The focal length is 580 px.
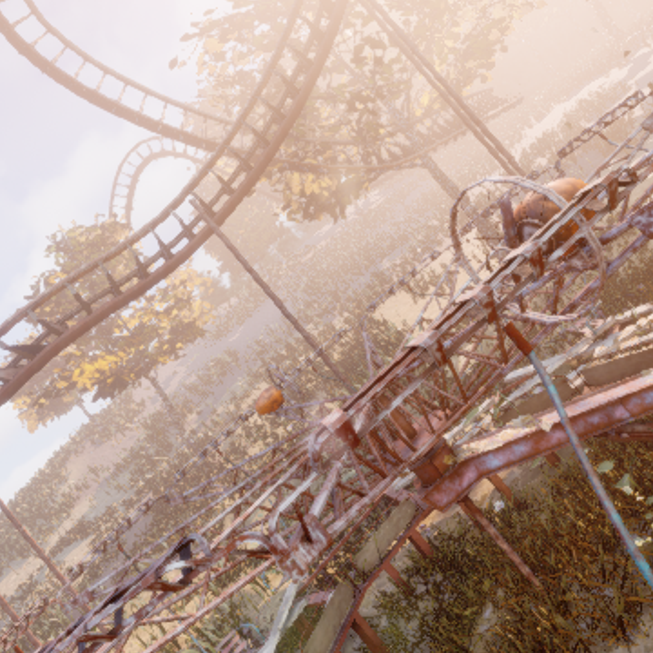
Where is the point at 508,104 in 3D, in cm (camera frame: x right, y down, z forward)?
(1090, -1335, 3369)

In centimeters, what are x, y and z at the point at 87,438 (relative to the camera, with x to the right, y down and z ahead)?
(-2388, 1097, 5951)

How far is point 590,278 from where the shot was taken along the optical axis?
15547mm

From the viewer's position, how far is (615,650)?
5.95m

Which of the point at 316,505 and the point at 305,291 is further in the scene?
the point at 305,291

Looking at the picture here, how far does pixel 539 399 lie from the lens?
32.8 feet

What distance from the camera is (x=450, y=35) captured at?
25.9 m

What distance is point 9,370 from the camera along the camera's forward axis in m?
16.0

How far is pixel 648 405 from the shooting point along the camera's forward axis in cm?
699

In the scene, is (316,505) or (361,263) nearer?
(316,505)

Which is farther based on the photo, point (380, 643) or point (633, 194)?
point (633, 194)

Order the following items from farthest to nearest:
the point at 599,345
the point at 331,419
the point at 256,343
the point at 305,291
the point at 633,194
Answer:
1. the point at 305,291
2. the point at 256,343
3. the point at 633,194
4. the point at 599,345
5. the point at 331,419

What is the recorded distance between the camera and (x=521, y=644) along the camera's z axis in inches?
254

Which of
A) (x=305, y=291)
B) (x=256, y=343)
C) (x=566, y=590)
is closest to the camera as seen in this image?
(x=566, y=590)

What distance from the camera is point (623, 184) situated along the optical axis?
2.70m

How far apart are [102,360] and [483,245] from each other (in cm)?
2231

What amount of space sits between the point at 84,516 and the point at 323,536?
46.9 metres

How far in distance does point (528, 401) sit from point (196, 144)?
19009 millimetres

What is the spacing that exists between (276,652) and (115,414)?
5554 cm

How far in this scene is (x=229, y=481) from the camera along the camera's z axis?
29128 mm

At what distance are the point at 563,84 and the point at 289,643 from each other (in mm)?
57510

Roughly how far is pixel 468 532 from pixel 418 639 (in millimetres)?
2149

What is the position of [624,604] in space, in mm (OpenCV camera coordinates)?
(2990, 2767, 5960)
